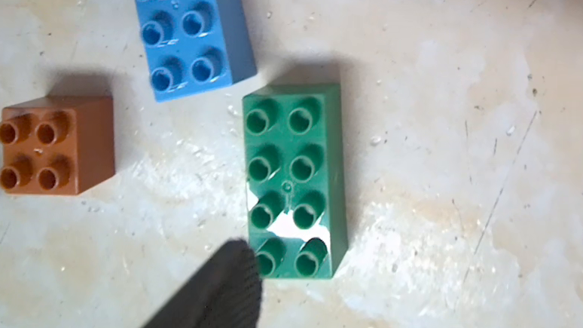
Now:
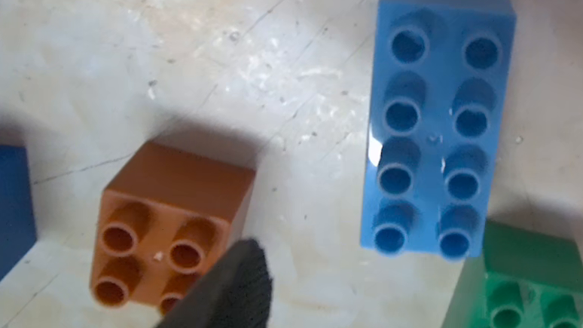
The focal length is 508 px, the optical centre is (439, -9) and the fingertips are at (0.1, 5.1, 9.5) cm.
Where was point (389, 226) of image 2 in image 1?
[158, 70]
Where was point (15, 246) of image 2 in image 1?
out of view
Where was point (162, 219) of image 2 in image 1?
[37, 120]
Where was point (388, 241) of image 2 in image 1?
[161, 82]
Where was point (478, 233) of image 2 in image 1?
[224, 66]
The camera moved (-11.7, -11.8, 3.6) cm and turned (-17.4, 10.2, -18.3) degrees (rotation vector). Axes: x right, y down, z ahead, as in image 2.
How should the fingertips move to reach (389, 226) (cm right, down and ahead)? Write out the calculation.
Same point in image 1: (158, 70)
Lens distortion: small
With the camera's turn undone = (158, 70) rotated by (17.4, -10.2, 18.3) degrees = (29, -207)
Disparity in y = -207 - 226 = -433 px
Pixels from centre = -207 - (-9) = -198 px
Depth = (focal length × move down - pixels from centre × move ahead) / disparity = (508 × (-11.8) - (-198) × 3.6) / (-433) = (-5994.4 - (-712.8)) / (-433) = -5281.6 / (-433) = 12.2 cm
Right of the camera ≈ -1.2 cm
Down from the camera ≈ 5.3 cm
Offset = (right, down, depth) - fingertips = (-1.2, 5.3, 12.2) - (0.1, 5.1, 9.5) = (-1.3, 0.2, 2.7) cm
If I closed now, would that point be between the fingertips? no
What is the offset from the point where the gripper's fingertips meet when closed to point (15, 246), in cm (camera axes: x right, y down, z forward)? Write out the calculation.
Same point in image 1: out of view, so can't triangulate
Estimated depth ≈ 14.3 cm
Right of the camera ≈ -12.0 cm
Down from the camera ≈ 6.7 cm
Offset = (right, down, depth) - fingertips = (-12.0, 6.7, 14.3) - (0.1, 5.1, 9.5) = (-12.1, 1.6, 4.8) cm
If I closed now, would that point be between the fingertips? no
